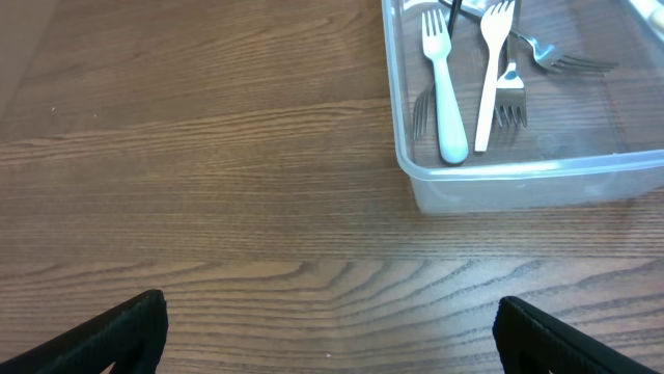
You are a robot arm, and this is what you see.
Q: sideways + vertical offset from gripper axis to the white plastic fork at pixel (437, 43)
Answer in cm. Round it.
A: Right by 10 centimetres, up by 5 centimetres
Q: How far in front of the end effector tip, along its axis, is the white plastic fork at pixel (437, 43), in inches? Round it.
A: 11 inches
